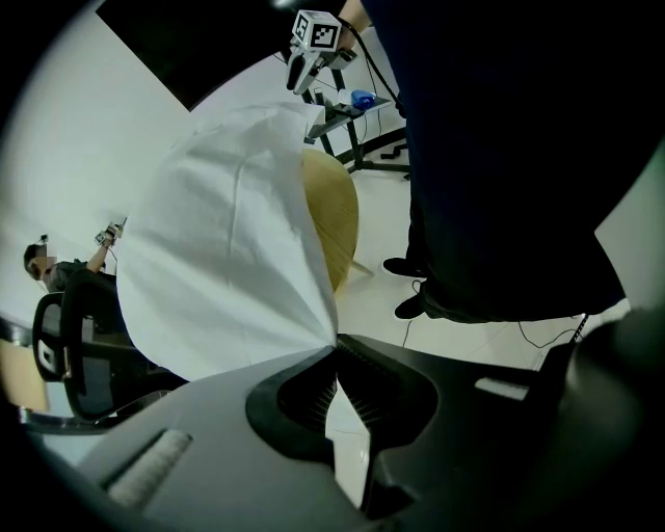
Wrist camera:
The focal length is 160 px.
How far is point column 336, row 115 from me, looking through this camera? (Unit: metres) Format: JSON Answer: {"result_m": 0.602}
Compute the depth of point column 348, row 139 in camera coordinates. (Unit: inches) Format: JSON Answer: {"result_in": 44.7}
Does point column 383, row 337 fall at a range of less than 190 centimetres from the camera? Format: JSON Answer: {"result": true}
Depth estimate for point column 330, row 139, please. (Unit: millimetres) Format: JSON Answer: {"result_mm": 1094}
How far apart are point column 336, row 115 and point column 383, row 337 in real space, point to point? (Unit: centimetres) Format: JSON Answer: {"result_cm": 119.7}
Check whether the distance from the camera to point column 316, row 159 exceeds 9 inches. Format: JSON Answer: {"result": true}
